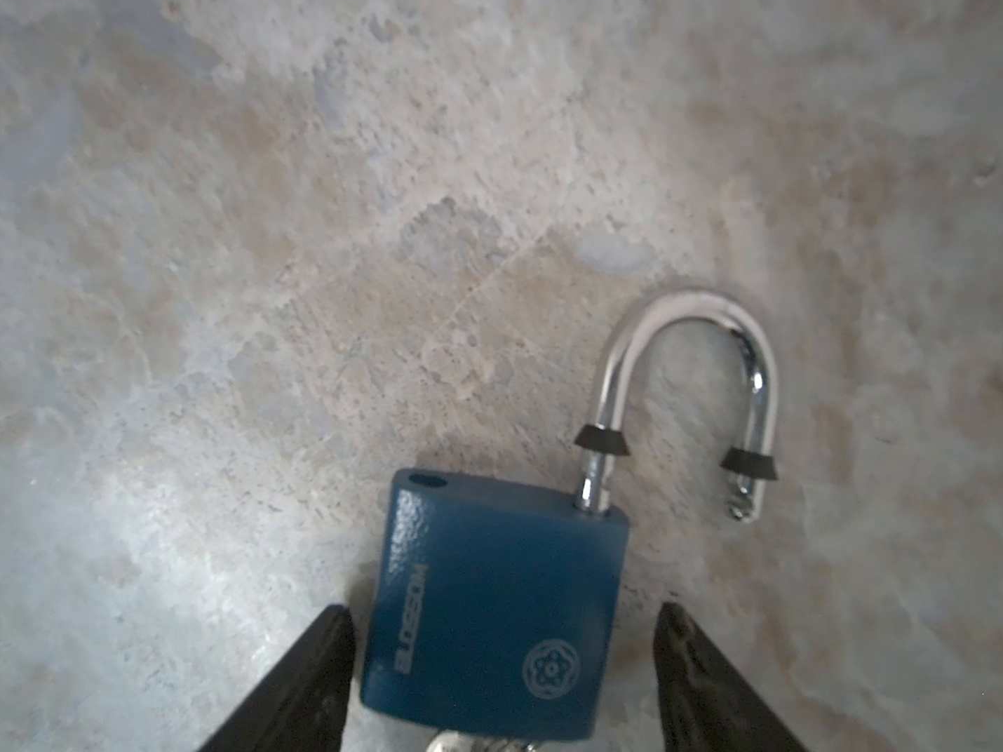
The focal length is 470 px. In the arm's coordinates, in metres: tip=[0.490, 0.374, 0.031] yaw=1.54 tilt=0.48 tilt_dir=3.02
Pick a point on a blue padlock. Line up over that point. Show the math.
Blue padlock: pixel (499, 602)
Going straight down, the gripper lands at: (485, 634)
Gap right in the picture ≈ 0.003 m
Gap up in the picture ≈ 0.011 m
Picture right, in the arm's axes = (cos(yaw), sin(yaw)) = (cos(1.54), sin(1.54)) = (0.031, 1.000)
Picture up, in the arm's axes = (-sin(yaw), cos(yaw)) = (-1.000, 0.031)
Move = gap right × picture right + gap up × picture up = 0.003 × (0.031, 1.000) + 0.011 × (-1.000, 0.031) = (-0.011, 0.003) m
New position = tip + move = (0.490, 0.374) + (-0.011, 0.003) = (0.479, 0.377) m
Distance to move = √((-0.011)² + 0.003²) = 0.011 m
Lined up to begin with (within 0.02 m)? 0.011 < 0.02, so yes
